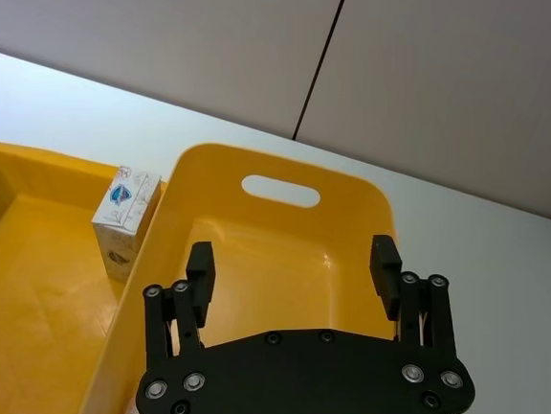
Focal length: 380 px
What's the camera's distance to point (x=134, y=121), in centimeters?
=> 47.6 cm
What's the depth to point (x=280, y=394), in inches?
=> 4.0 in
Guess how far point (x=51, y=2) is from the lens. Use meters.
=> 0.423 m
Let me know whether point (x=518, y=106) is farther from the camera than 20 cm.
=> yes
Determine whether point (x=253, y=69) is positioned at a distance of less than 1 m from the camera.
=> yes
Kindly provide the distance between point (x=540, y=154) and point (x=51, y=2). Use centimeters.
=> 59.6 cm
